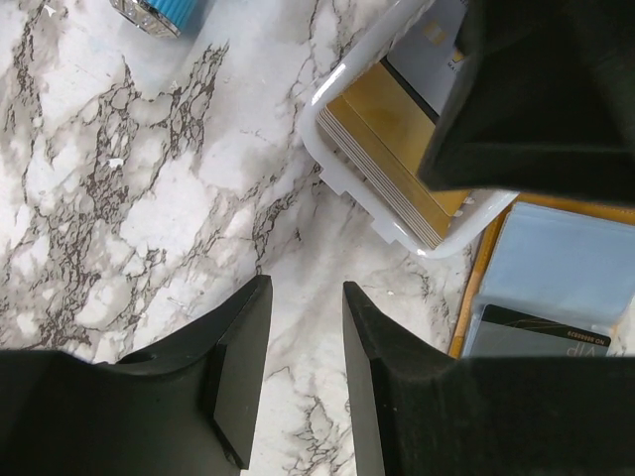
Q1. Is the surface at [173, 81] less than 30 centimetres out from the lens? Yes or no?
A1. yes

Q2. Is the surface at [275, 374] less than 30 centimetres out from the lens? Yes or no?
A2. yes

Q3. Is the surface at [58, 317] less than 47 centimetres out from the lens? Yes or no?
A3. yes

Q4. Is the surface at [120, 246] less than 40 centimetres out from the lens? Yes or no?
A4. yes

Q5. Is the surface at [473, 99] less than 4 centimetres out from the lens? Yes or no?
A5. no

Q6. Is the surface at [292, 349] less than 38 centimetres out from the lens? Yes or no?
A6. yes

